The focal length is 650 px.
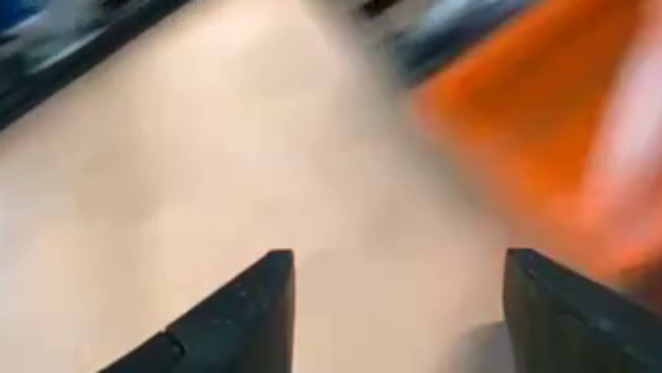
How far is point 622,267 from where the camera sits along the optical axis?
7.14 inches

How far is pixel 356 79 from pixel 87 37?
264 mm

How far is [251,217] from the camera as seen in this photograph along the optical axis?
34.2cm

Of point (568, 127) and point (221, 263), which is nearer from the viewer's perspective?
point (568, 127)

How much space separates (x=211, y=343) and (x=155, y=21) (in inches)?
19.76

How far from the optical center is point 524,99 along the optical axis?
275 millimetres

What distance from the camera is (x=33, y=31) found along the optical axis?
529mm

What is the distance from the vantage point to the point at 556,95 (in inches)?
11.01

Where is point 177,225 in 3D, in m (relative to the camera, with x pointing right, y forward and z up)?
(-0.085, 0.363, -0.022)

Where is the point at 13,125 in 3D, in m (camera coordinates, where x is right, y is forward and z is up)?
(-0.261, 0.529, 0.050)

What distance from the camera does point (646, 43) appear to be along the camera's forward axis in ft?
0.83

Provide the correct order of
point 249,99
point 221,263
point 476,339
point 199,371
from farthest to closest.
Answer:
point 249,99 > point 221,263 > point 476,339 > point 199,371

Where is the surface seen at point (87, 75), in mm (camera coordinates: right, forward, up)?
(-199, 526, 91)

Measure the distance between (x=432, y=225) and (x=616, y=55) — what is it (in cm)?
10.9

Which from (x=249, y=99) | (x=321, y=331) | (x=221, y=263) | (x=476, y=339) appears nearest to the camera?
(x=476, y=339)

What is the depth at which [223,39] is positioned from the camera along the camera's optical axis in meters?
0.47

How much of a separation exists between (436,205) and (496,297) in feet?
0.18

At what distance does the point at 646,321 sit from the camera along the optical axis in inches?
3.02

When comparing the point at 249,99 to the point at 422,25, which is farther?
the point at 249,99

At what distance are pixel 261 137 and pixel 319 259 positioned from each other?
0.341 ft

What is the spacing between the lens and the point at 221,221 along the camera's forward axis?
13.77 inches

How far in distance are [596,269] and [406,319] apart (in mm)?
98

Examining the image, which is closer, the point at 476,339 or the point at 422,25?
the point at 476,339
